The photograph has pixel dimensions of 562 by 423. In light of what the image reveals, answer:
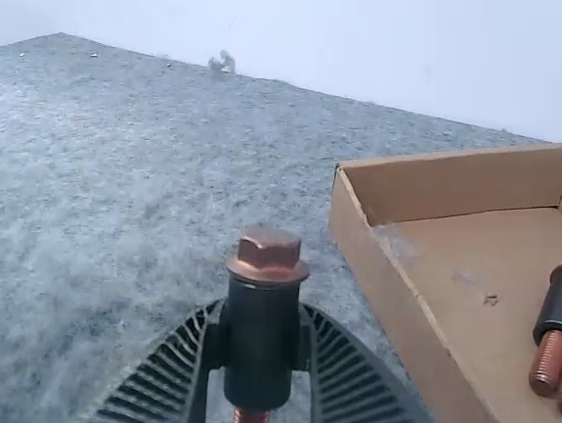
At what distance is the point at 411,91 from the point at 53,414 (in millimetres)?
351

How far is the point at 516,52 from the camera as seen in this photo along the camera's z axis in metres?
0.334

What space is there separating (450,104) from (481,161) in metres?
0.161

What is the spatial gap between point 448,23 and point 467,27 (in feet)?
0.051

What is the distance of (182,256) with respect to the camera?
0.736 feet

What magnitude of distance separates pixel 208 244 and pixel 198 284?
30mm

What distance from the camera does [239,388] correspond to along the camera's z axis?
0.113m

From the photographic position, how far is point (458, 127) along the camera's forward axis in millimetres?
366

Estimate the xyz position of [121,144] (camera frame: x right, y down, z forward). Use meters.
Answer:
(-0.117, -0.049, 0.329)

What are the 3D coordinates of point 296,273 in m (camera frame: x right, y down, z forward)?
(0.004, 0.016, 0.112)

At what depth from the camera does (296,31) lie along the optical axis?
41.9 centimetres

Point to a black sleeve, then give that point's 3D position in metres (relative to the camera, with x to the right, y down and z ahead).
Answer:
(260, 348), at (-0.005, 0.034, 0.110)

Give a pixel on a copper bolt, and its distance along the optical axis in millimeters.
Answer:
(267, 258), 108 millimeters

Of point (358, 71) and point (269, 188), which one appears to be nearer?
point (269, 188)

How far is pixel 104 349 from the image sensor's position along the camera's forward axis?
6.96 inches

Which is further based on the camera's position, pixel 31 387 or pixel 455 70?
pixel 455 70

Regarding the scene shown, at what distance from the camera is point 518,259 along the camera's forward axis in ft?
0.728

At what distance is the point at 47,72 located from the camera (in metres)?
0.457

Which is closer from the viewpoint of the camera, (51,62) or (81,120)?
(81,120)
